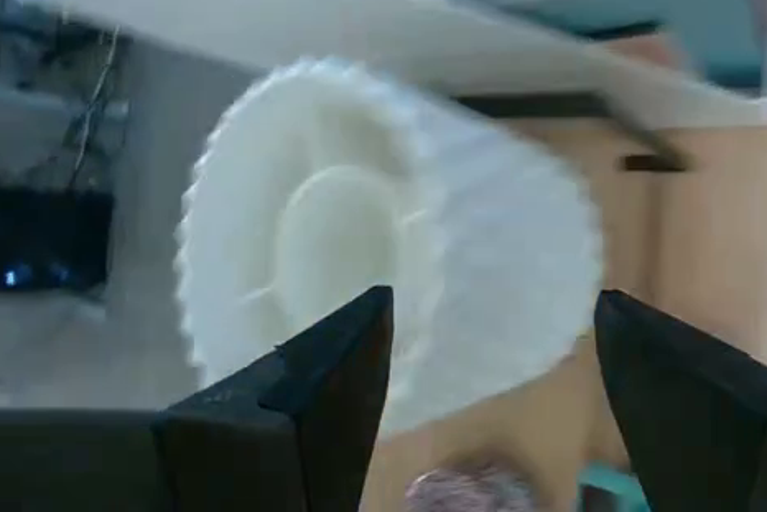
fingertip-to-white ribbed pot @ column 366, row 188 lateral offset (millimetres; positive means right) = -36
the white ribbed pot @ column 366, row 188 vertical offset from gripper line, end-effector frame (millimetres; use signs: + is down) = -9
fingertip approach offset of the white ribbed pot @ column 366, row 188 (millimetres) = 61
